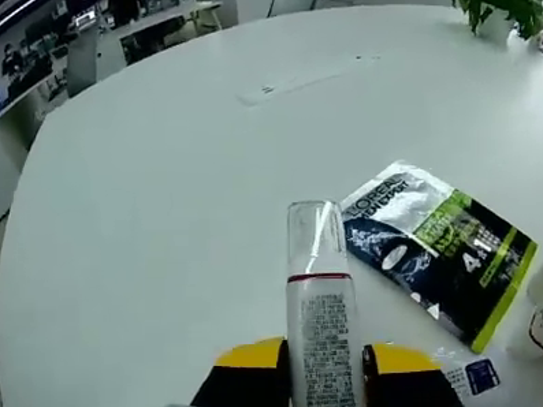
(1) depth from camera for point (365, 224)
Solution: ~8 inches
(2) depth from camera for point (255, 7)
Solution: ~89 inches
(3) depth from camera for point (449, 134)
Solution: ~11 inches
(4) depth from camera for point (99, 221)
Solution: ~11 inches
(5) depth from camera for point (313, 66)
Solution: ~18 inches
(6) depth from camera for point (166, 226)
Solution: ~10 inches
